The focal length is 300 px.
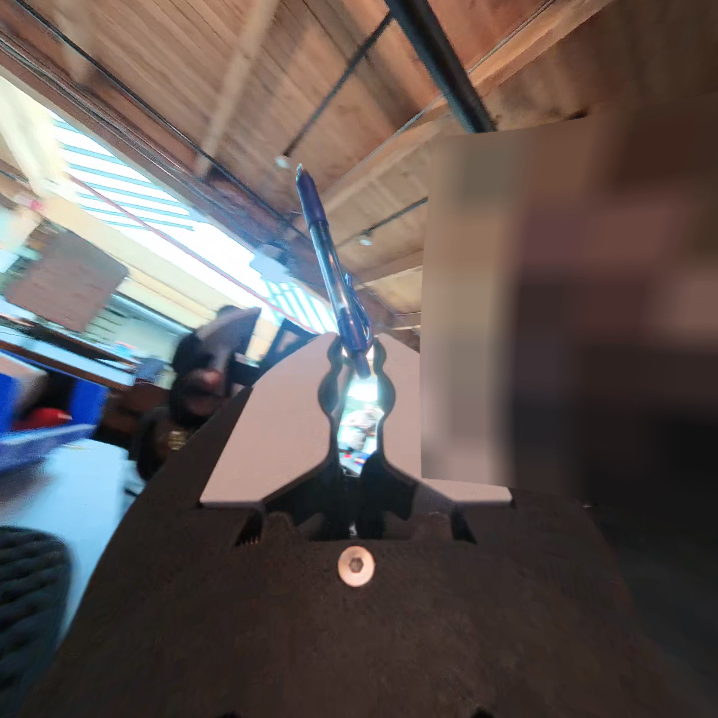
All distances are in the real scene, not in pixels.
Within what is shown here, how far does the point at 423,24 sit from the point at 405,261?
8.171ft

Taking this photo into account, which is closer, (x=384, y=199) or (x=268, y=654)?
(x=268, y=654)

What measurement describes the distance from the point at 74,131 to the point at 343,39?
14.586 ft

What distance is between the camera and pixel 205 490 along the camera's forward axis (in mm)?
65

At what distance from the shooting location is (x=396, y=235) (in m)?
3.763

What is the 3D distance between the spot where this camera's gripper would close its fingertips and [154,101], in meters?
4.768

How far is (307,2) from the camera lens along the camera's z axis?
2039mm

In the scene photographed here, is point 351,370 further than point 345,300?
Yes

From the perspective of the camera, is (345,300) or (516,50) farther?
(516,50)

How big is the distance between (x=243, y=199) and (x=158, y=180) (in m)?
0.956

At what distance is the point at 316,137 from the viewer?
293.8cm

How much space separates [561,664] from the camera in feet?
0.130

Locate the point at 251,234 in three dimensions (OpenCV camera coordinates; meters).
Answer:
(-1.491, -1.719, 4.164)

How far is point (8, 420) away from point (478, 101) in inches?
95.87

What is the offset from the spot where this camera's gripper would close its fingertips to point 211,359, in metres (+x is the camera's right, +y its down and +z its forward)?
(-0.102, 0.010, 0.066)

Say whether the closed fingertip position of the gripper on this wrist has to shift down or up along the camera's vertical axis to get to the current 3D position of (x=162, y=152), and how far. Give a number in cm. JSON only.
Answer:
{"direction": "up", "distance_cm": 248.2}

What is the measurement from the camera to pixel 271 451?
0.074m

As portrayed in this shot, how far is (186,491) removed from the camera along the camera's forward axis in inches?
2.56

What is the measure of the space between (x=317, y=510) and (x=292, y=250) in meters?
4.677

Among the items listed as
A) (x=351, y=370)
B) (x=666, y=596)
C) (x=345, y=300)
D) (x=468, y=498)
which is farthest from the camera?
(x=351, y=370)

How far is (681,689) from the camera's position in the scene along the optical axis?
0.139m

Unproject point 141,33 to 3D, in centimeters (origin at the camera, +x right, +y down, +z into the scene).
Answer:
(-192.5, -287.4, 266.2)

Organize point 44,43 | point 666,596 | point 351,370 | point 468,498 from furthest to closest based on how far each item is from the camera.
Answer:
point 44,43 > point 351,370 > point 666,596 > point 468,498

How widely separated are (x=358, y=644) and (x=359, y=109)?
330.5 centimetres

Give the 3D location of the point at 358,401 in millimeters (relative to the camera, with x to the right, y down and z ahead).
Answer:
(-3, 593, 4171)

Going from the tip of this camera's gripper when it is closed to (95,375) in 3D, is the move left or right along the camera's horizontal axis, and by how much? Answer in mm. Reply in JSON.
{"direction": "left", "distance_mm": 1189}

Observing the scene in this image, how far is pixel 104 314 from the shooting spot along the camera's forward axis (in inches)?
194.45
